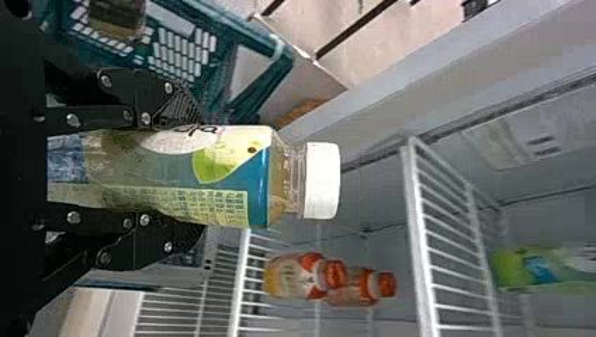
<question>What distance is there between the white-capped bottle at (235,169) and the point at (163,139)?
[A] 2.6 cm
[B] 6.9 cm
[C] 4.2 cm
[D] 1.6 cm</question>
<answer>[C]</answer>
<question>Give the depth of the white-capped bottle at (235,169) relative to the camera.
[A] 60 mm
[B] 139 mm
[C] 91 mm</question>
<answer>[B]</answer>
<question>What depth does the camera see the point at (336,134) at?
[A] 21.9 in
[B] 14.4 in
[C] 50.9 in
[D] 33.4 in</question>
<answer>[B]</answer>
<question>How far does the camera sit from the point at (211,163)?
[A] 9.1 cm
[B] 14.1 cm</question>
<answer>[B]</answer>
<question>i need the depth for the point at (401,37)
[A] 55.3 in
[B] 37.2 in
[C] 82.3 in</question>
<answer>[C]</answer>
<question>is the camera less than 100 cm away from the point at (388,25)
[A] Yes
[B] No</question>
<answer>[B]</answer>
